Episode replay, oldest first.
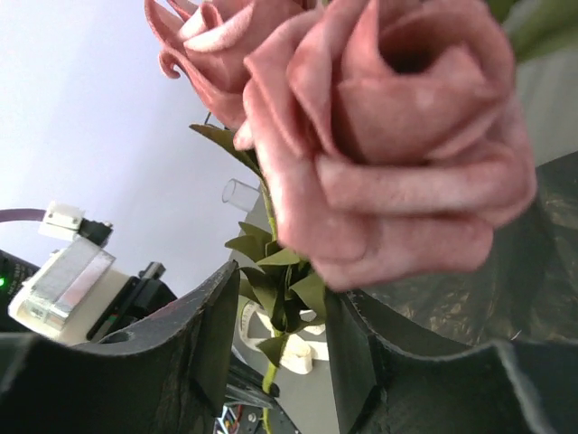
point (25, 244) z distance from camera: 70.2 cm
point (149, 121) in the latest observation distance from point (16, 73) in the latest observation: 24.1 cm
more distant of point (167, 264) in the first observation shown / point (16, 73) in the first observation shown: Point (167, 264) in the first observation shown
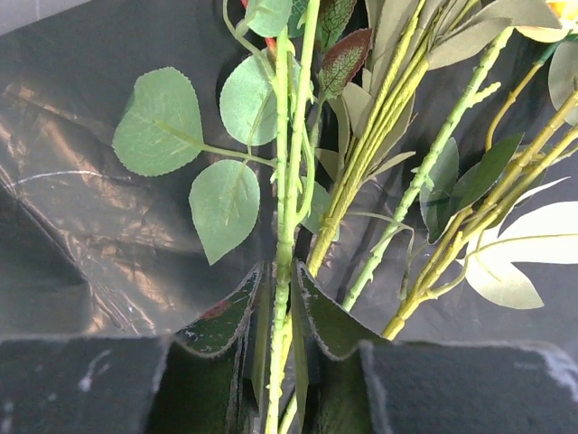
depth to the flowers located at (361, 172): 14.5 cm
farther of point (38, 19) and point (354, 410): Point (38, 19)
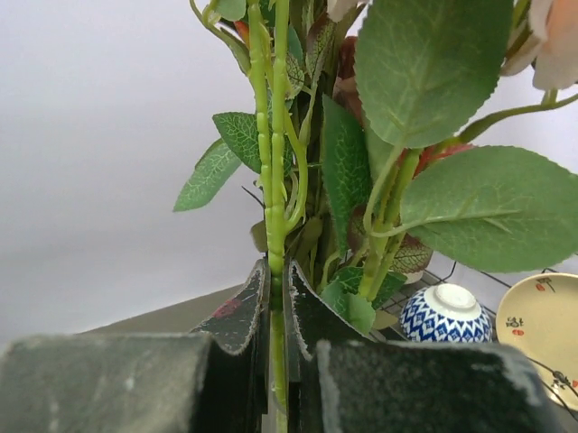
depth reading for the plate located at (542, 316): 42.3 cm
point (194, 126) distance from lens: 49.3 cm
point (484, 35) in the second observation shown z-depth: 12.4 cm
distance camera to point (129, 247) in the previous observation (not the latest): 14.7 cm
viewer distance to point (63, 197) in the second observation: 13.5 cm
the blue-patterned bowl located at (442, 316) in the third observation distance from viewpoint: 43.3 cm
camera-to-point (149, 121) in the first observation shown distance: 77.9 cm
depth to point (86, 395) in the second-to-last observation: 3.0 cm
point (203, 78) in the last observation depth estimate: 47.4 cm
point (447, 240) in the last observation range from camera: 9.8 cm
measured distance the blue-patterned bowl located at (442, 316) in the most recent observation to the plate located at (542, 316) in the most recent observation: 11.8 cm
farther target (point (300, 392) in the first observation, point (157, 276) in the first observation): Point (300, 392) in the first observation
